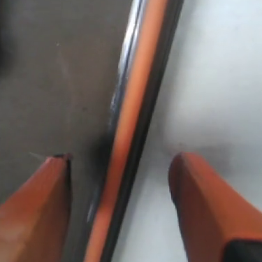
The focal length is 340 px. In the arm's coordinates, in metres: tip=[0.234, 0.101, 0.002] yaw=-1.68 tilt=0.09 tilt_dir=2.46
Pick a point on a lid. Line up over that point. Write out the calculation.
Lid: pixel (31, 39)
Spot straight below the gripper: (126, 163)
Offset right in the image: about -0.036 m
Offset up in the image: about 0.043 m
Image right, in the arm's axes = (cos(yaw), sin(yaw)) = (cos(-1.68), sin(-1.68)) = (-0.109, -0.994)
Image up, in the arm's axes = (-sin(yaw), cos(yaw)) = (0.994, -0.109)
Move = offset right * image right + offset up * image up = -0.036 * (-0.109, -0.994) + 0.043 * (0.994, -0.109) = (0.047, 0.031) m
Target = tip + move = (0.234, 0.101) + (0.047, 0.031) = (0.281, 0.132) m
Distance to move = sqrt(0.047^2 + 0.031^2) = 0.056 m
Already lined up (within 0.02 m)? 0.056 >= 0.02, so no
